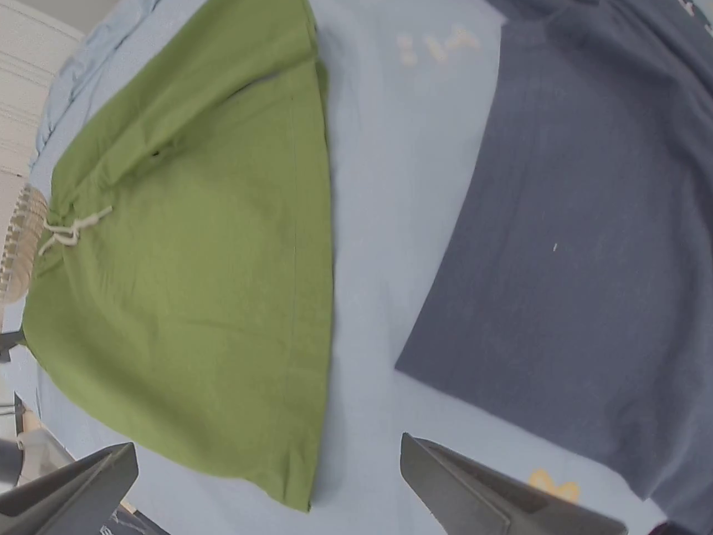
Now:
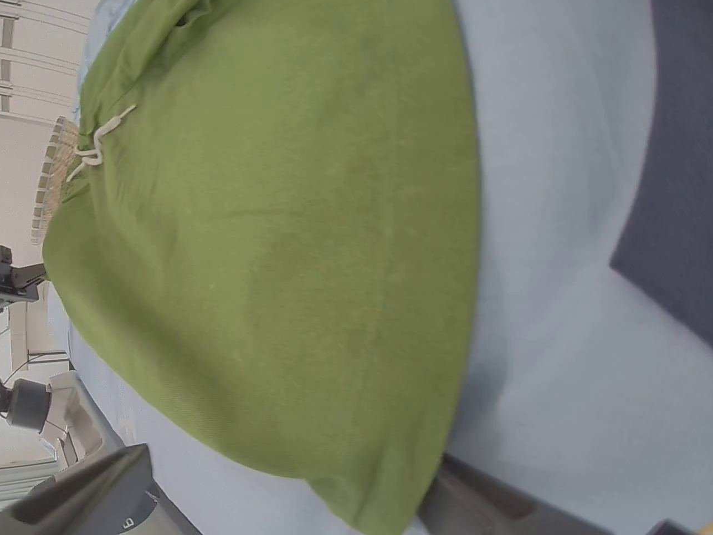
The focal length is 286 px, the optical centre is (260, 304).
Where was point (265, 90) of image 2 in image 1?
[219, 238]
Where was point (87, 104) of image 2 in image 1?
[59, 186]
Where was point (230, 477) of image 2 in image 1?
[209, 494]
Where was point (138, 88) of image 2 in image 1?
[113, 192]
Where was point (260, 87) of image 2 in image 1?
[216, 234]
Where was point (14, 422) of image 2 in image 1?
out of view
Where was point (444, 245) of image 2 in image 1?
[314, 354]
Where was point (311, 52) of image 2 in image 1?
[249, 219]
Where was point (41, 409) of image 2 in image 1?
[15, 465]
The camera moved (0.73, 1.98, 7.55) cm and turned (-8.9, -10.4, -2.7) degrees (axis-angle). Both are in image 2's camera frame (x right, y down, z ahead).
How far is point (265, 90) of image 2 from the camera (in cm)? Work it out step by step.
Same point in image 1: (219, 238)
Lens distortion: too large to triangulate
Estimated depth ~ 11.0 cm
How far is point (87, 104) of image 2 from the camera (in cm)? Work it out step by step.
Same point in image 1: (59, 186)
Lens distortion: too large to triangulate
Estimated depth ~ 29.9 cm
